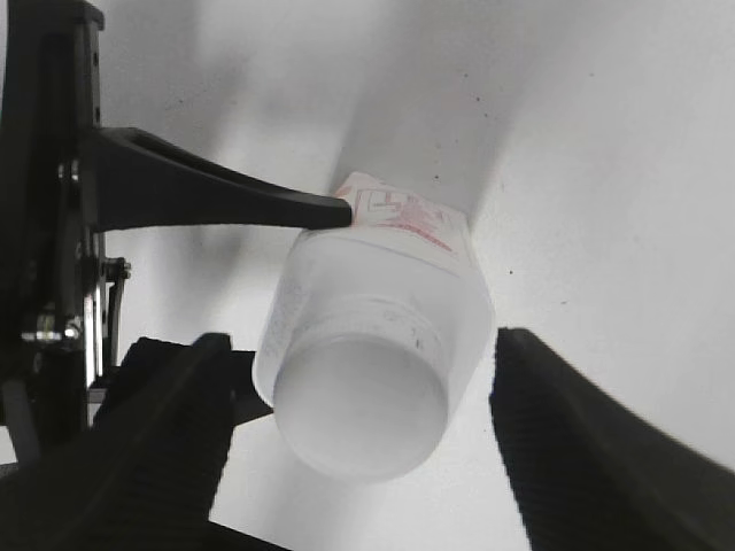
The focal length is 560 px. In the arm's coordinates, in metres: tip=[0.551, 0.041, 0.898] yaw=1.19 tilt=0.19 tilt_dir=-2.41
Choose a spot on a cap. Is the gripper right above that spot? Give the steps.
Cap: at (360, 405)
Going straight down, the gripper lands at: (364, 372)
Offset right in the image ≈ 0.000 m
Offset up in the image ≈ -0.004 m
Image right, in the arm's axes = (cos(yaw), sin(yaw)) = (cos(1.19), sin(1.19)) = (0.372, 0.928)
Image up, in the arm's axes = (-sin(yaw), cos(yaw)) = (-0.928, 0.372)
Move = offset right · image right + offset up · image up = 0.000 · (0.372, 0.928) + (-0.004) · (-0.928, 0.372) = (0.004, -0.001) m
New position = tip + move = (0.551, 0.041) + (0.004, -0.001) = (0.555, 0.040) m
Length of the move = √(0.004² + (-0.001)²) = 0.004 m
Lined up (within 0.02 m)? 0.004 < 0.02, so yes
